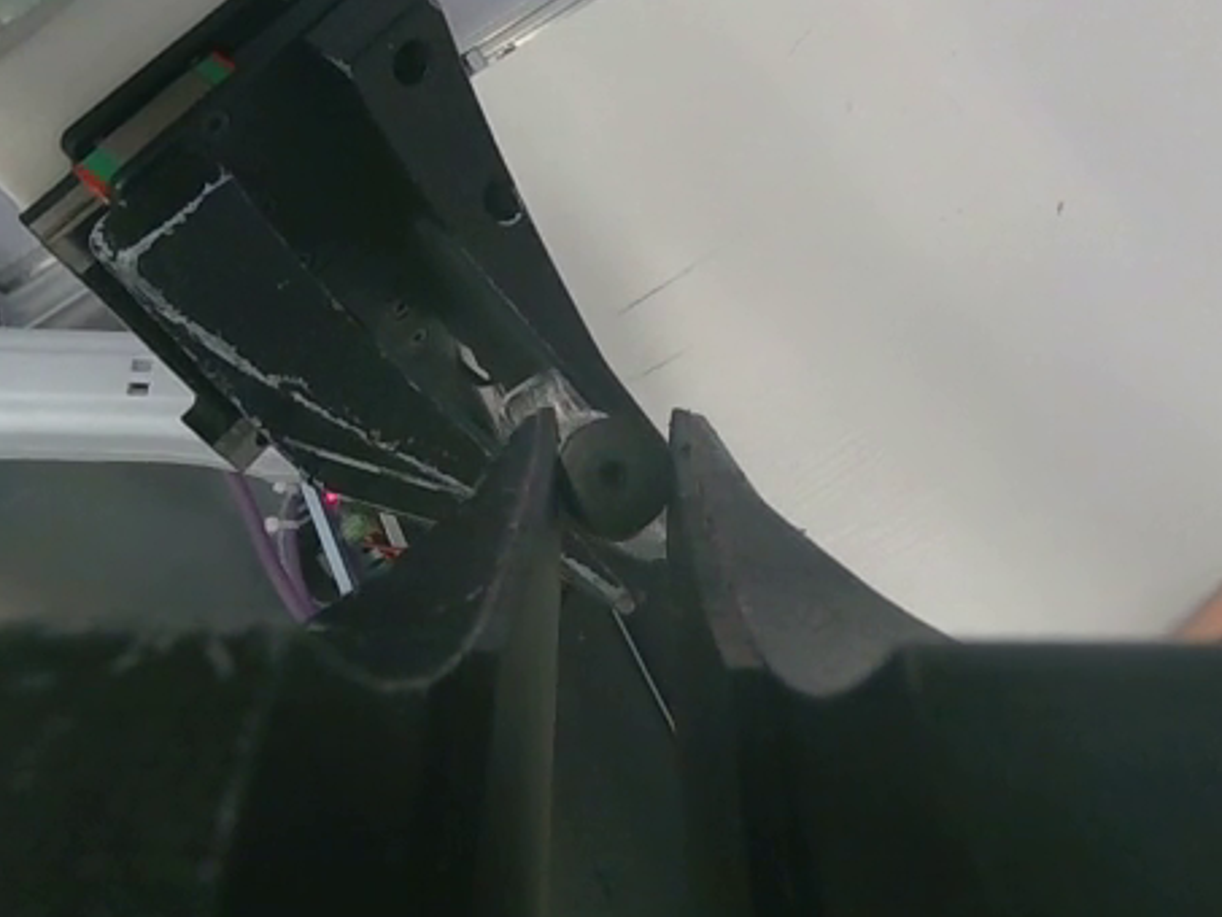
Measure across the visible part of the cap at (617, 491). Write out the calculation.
Real size ≈ 1.6 cm
Opposite edges: (611, 415), (621, 539)
Size in the image = √((621 − 611)² + (539 − 415)²) = 124 px
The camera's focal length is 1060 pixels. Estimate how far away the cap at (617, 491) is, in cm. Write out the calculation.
Depth = focal length × real size ÷ size in the image = 1060 × 1.6 ÷ 124 = 13.7 cm
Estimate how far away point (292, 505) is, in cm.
60.0
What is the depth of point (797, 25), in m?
0.64
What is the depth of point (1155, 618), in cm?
46.6
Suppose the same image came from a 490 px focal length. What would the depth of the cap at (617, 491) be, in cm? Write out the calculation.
Depth = focal length × real size ÷ size in the image = 490 × 1.6 ÷ 124 = 6.3 cm
